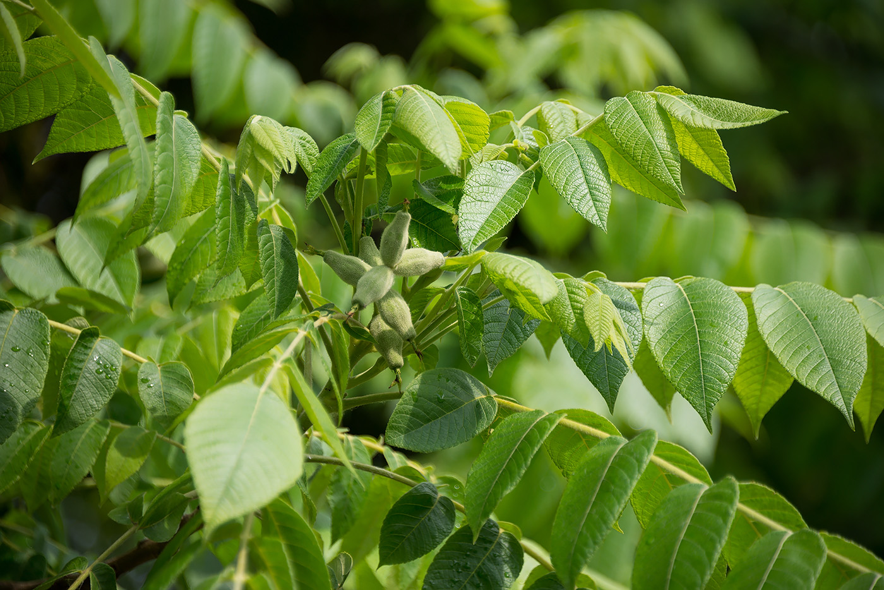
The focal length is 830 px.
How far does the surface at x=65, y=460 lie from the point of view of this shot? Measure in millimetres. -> 557
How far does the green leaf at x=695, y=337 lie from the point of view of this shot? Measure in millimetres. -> 492
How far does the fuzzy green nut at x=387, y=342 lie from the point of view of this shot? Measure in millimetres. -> 479
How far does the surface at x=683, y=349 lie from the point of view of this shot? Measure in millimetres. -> 488
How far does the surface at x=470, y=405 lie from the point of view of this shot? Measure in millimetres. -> 491
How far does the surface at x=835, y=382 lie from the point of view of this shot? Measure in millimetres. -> 484
